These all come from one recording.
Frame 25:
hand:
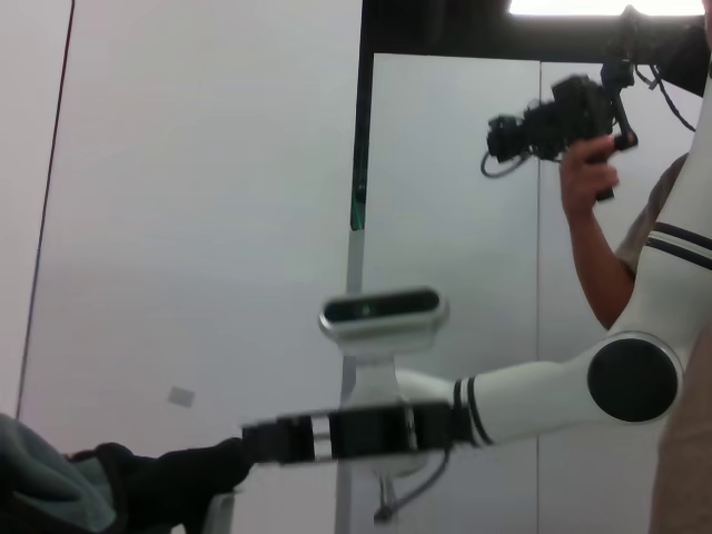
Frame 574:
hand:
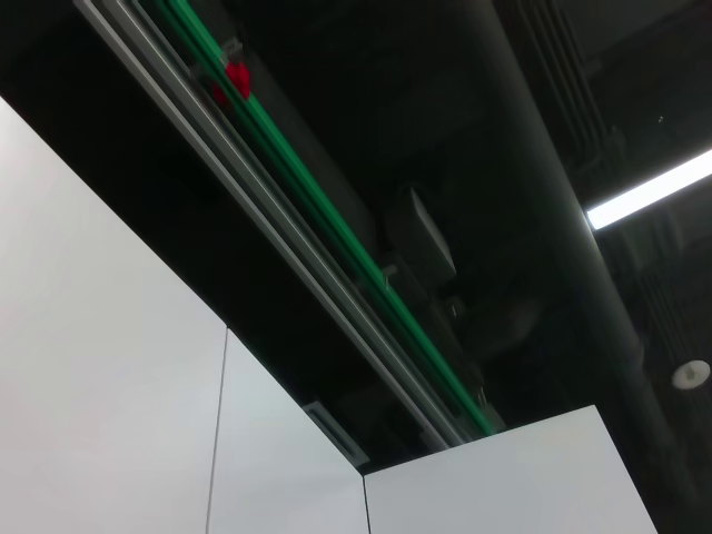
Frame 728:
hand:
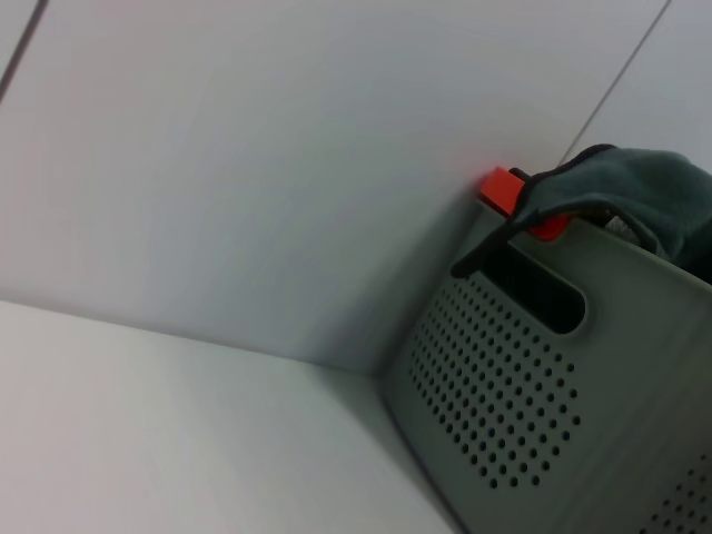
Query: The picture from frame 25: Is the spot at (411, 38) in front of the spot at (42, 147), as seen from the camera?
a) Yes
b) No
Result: b
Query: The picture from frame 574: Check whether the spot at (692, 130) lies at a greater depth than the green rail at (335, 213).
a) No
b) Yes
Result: b
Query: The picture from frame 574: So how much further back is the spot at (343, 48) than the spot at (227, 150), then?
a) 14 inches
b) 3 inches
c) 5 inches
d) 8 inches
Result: a
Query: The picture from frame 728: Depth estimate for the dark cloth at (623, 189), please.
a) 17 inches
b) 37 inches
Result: a
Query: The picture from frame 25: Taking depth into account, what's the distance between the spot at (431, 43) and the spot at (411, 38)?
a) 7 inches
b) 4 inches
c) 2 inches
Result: a
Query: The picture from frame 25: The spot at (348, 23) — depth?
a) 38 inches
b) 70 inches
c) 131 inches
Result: a
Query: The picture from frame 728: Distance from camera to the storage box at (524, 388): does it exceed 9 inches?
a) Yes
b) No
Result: a
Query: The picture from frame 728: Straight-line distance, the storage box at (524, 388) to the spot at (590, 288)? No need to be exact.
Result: 3 inches
